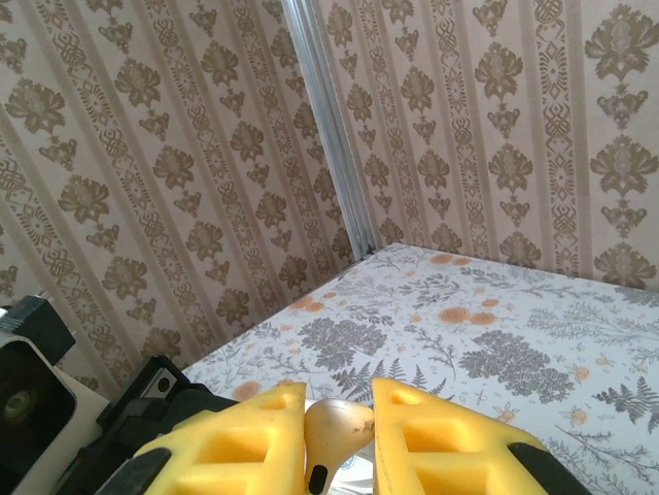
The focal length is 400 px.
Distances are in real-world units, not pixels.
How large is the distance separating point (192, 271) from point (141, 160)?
0.665 feet

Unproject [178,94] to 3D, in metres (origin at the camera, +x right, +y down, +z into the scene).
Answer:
(-0.253, -0.250, 0.656)

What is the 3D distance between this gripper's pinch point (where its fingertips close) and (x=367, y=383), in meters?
0.420

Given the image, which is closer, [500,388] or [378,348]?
[500,388]

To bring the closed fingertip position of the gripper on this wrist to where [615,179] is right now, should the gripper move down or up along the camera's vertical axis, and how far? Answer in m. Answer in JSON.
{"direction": "up", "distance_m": 0.117}

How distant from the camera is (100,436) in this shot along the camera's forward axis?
154mm

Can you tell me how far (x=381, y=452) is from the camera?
0.206 ft

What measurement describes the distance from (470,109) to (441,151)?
0.089 meters

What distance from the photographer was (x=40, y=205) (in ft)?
1.856

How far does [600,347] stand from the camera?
0.438m

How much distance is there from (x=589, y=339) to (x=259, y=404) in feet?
1.601

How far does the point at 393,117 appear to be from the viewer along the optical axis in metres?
0.713

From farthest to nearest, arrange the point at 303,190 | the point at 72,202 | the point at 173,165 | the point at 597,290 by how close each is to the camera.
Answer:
the point at 303,190, the point at 173,165, the point at 72,202, the point at 597,290

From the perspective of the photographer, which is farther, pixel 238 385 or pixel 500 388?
pixel 238 385

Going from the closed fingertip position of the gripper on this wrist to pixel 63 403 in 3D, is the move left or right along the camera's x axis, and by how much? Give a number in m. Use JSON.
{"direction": "left", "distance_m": 0.087}

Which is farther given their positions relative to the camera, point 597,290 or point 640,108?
point 597,290

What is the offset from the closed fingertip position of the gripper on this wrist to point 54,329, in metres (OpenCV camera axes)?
(-0.093, -0.009, 0.037)

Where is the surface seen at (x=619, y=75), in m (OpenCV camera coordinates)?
(0.315, -0.188, 0.436)

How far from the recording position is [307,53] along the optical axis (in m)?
0.766

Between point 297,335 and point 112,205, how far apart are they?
351 millimetres

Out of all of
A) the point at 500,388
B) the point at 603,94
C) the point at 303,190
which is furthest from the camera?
the point at 303,190

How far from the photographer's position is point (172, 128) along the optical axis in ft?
2.155

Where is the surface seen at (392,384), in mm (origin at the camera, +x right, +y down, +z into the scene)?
(13, 29, 86)

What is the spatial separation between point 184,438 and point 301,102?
2.604ft

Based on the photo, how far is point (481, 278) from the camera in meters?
0.632

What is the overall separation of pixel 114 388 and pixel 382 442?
72.1cm

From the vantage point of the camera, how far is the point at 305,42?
75.9 centimetres
